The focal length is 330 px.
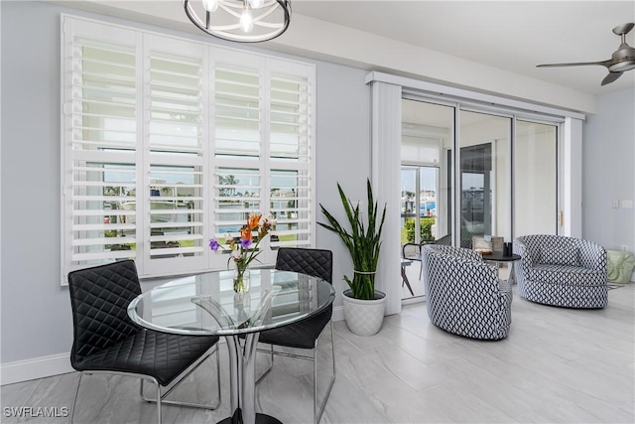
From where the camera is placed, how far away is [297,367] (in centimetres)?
251

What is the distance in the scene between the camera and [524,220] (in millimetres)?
4984

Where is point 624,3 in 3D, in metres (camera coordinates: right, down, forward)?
(2.62, -1.78, 2.83)

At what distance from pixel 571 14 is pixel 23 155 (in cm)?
463

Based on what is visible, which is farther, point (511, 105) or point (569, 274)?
point (511, 105)

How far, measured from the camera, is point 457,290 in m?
2.98

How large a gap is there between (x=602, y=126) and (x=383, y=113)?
424 centimetres

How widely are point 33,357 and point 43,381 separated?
0.18 m

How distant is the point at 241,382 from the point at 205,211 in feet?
5.06

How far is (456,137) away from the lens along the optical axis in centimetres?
428

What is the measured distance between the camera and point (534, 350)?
9.04 feet

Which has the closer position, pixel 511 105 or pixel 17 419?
pixel 17 419

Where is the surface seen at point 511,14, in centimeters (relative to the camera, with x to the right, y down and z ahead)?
(176, -179, 302)

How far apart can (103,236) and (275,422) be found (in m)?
1.83

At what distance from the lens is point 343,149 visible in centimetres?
347

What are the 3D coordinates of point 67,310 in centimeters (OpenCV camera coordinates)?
(-183, 72, 243)

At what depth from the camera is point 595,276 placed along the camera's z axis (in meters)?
3.64

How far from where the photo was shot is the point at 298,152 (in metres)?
3.25

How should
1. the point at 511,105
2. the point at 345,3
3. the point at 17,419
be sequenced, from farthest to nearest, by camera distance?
the point at 511,105 → the point at 345,3 → the point at 17,419

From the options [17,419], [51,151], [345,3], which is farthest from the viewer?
[345,3]

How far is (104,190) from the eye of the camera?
2.54 meters

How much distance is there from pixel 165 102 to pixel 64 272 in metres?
1.48

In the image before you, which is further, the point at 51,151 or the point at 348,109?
the point at 348,109
